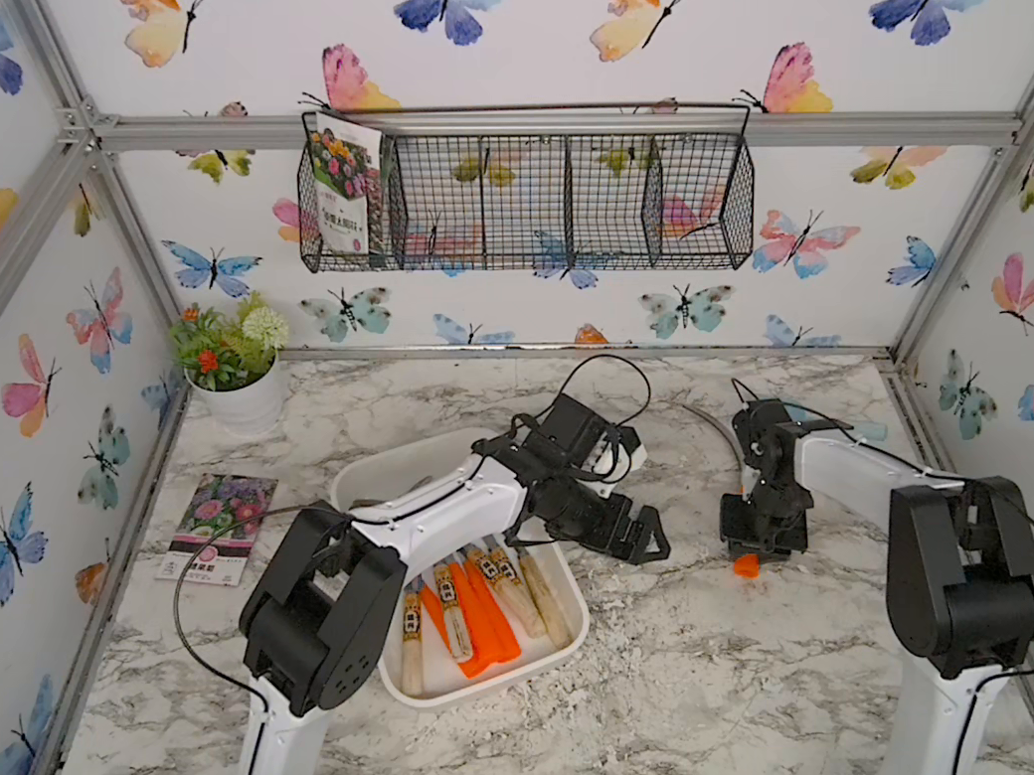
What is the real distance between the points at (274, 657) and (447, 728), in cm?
37.8
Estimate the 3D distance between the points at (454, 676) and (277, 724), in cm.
34.3
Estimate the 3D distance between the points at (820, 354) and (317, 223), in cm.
83.0
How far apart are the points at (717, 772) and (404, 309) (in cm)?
80.9
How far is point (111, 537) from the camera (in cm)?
105.2
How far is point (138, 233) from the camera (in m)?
1.06
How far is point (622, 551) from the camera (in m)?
0.81
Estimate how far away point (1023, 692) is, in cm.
90.3
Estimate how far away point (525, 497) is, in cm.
68.6
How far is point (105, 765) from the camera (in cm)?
83.5
